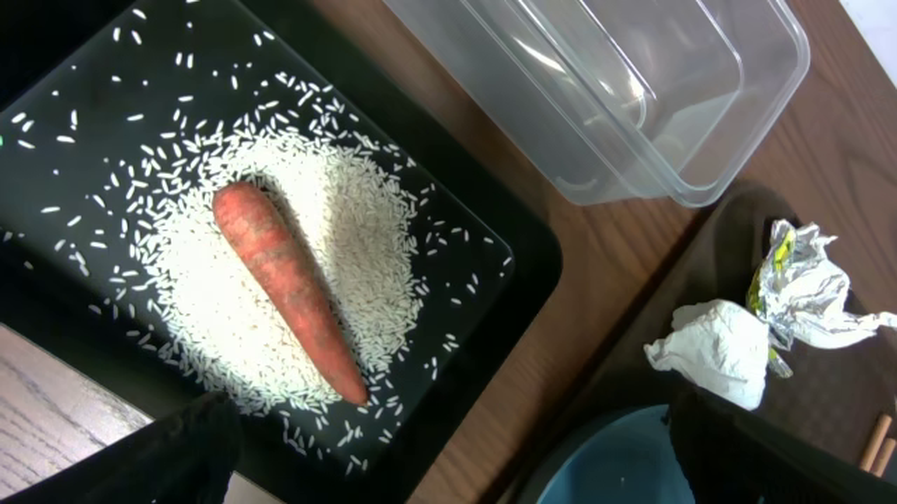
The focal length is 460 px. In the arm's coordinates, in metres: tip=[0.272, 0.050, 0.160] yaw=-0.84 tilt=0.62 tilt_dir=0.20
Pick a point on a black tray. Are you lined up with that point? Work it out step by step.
Black tray: at (48, 293)
Where the gripper would land, going straight down: (346, 332)
Error right in the picture ≈ -0.136 m
Error up in the picture ≈ 0.020 m
Picture right, in the arm's axes = (cos(yaw), sin(yaw)) = (cos(-0.84), sin(-0.84)) = (0.667, -0.745)
Picture up, in the arm's axes = (-sin(yaw), cos(yaw)) = (0.745, 0.667)
Move = error right × picture right + error up × picture up = -0.136 × (0.667, -0.745) + 0.020 × (0.745, 0.667) = (-0.076, 0.115) m
New position = tip + move = (0.272, 0.050) + (-0.076, 0.115) = (0.196, 0.165) m
Length of the move = √((-0.076)² + 0.115²) = 0.138 m
Lined up (within 0.02 m)? 0.138 ≥ 0.02, so no
